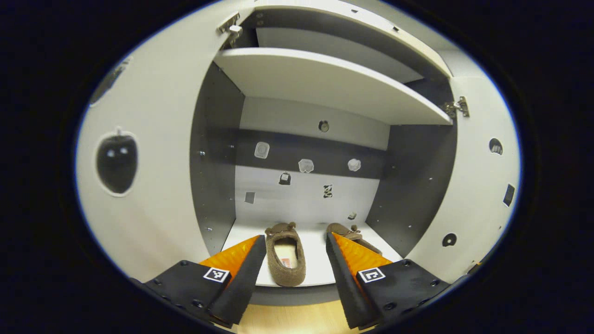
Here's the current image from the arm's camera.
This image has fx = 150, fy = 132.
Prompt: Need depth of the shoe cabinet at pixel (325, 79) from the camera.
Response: 233 millimetres

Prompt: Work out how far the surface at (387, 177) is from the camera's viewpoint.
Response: 492 millimetres

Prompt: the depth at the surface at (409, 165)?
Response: 387 millimetres

